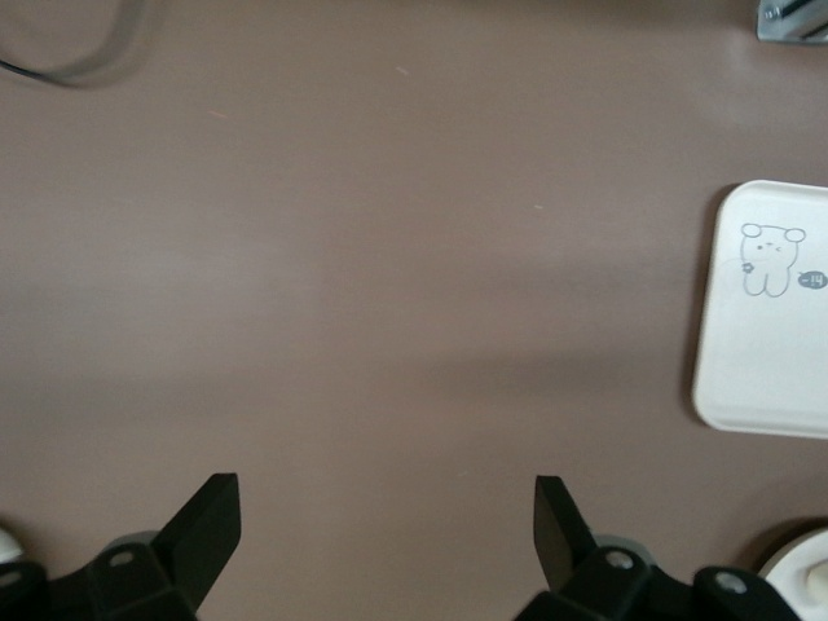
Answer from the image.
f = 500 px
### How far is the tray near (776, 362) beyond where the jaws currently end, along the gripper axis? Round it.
About 11 inches

